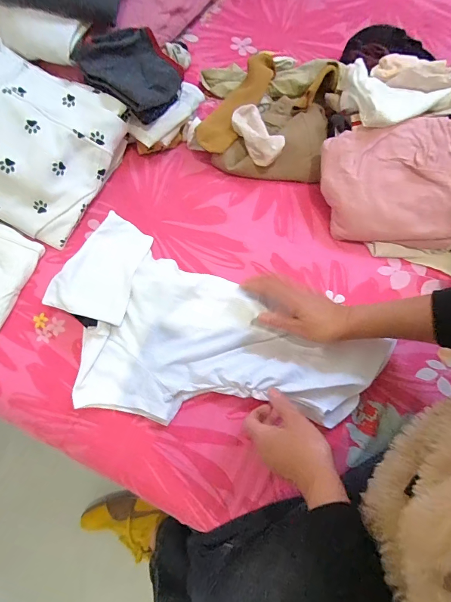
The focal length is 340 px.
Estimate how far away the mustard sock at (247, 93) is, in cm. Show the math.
Endpoints: (272, 56), (202, 149)
Actual span ≈ 22.0 cm
Apparent span = √((272 - 202)² + (149 - 56)²) = 116 px
Distance = focal length · actual span / apparent span = 340 · 22.0 / 116 = 64.5 cm
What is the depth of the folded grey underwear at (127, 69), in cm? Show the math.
Endpoints: (95, 35), (161, 116)
Actual span ≈ 17.6 cm
Apparent span = √((161 - 95)² + (116 - 35)²) = 104 px
Distance = focal length · actual span / apparent span = 340 · 17.6 / 104 = 57.5 cm
